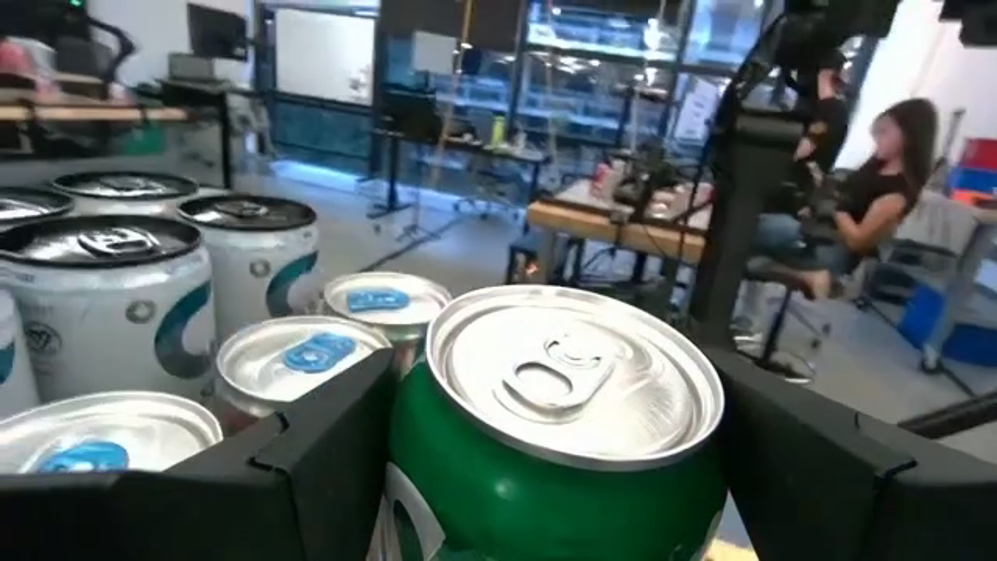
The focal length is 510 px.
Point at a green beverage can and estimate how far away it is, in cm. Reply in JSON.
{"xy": [555, 465], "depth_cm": 7.7}
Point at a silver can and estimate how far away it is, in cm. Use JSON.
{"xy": [257, 228], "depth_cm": 18.6}
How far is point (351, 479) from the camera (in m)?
0.078
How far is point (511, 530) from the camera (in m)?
0.078
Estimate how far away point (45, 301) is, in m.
0.130
